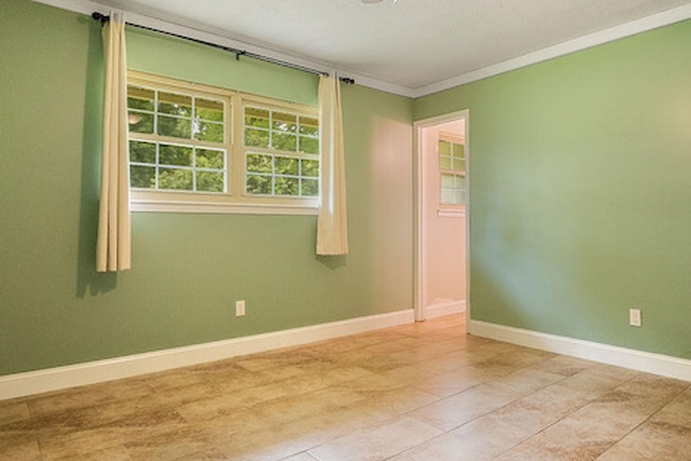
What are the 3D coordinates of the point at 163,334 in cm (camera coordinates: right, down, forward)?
(-135, 77, 342)

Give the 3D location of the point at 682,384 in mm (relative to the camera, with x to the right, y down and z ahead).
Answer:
(2266, 1035, 2724)

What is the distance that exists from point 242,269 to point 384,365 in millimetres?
1437

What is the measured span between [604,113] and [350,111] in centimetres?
234

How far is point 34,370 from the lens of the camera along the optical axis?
9.77 ft

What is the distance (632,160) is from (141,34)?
3809 mm

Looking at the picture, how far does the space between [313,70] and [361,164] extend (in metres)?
1.03

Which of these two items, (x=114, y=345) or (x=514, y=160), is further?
(x=514, y=160)

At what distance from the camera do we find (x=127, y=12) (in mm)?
3224

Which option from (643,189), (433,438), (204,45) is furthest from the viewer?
(204,45)

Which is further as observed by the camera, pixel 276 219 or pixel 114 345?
pixel 276 219

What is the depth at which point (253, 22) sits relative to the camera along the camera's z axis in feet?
10.9

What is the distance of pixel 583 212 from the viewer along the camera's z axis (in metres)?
3.37

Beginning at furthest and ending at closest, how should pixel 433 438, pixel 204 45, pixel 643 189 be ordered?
1. pixel 204 45
2. pixel 643 189
3. pixel 433 438

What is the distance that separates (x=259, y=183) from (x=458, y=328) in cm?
250

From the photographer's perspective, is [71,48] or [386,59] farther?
[386,59]

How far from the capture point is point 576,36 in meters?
3.33

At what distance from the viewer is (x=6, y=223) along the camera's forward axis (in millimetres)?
2901

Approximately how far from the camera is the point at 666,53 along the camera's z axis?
2.86 metres

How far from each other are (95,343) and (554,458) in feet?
9.62

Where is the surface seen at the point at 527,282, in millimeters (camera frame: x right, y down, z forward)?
(1661, 473, 3784)

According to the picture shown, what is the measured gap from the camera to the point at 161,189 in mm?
3417

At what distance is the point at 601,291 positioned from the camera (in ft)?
10.7
